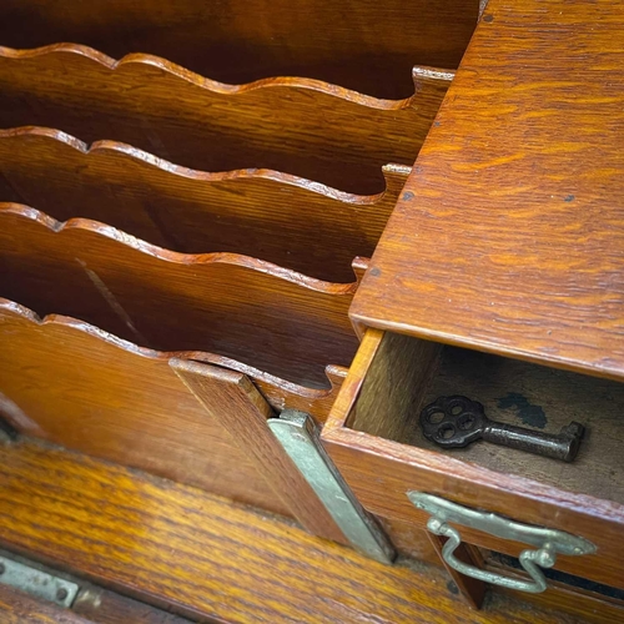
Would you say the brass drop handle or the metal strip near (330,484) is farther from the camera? the metal strip
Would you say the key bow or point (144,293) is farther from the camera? point (144,293)
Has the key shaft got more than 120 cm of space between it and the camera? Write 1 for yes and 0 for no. 0
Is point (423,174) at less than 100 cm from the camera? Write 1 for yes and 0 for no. 1
